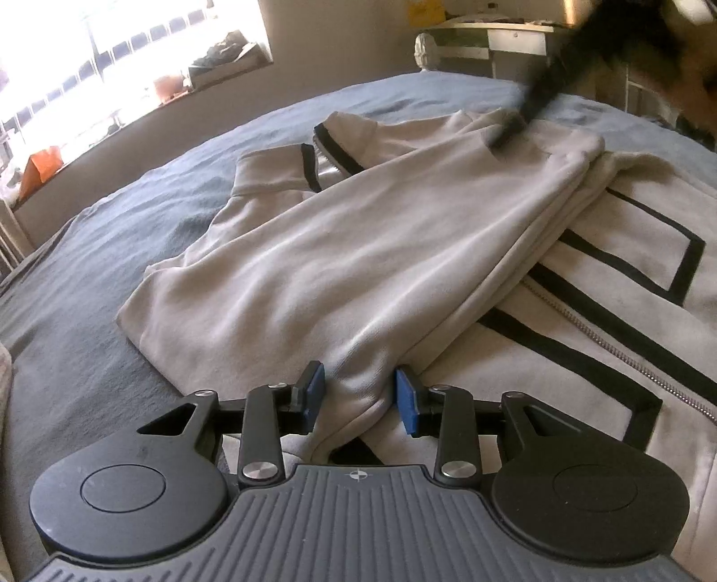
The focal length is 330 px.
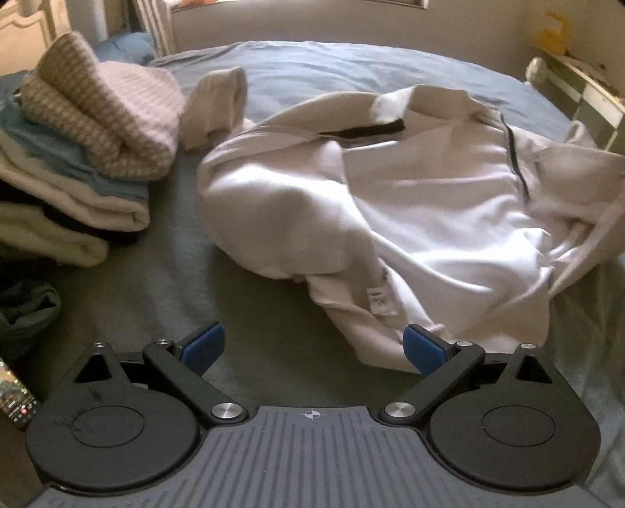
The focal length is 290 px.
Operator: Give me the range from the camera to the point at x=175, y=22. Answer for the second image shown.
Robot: About 1167 millimetres.
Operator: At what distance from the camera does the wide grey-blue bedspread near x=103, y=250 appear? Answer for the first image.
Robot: About 383 millimetres.
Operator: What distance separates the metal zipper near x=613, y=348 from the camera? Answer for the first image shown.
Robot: About 145 millimetres.
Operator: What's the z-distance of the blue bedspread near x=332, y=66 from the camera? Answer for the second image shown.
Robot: About 604 millimetres.
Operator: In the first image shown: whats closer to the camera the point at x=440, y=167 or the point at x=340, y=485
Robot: The point at x=340, y=485.
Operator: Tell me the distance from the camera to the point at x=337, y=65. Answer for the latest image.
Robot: About 609 millimetres.
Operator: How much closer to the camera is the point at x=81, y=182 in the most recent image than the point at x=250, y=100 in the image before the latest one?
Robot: 1043 millimetres.
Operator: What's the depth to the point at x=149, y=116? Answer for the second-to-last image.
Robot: About 1105 millimetres.
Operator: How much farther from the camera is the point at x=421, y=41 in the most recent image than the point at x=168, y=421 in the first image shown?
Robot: 1155 millimetres.
